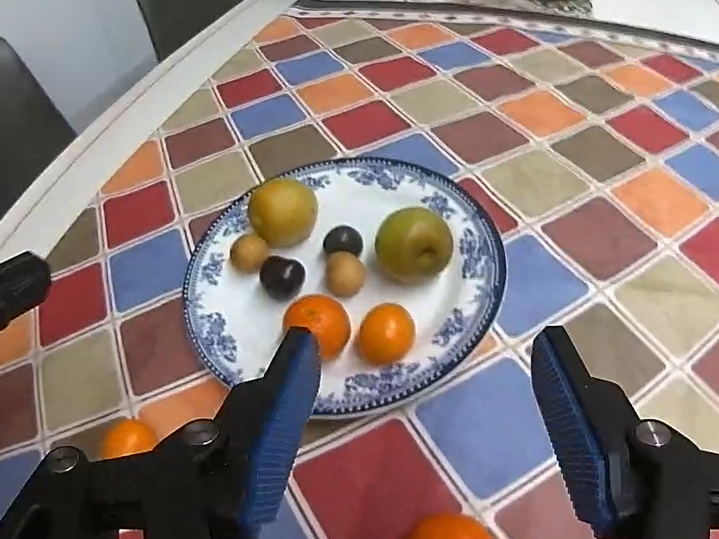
**From where this photo was taken, how far away is the plate at pixel (232,319) (inches)? Digits only.**
12

**Quick check: the large orange at pixel (384,338) wider than 1 in? (Y/N)**
Y

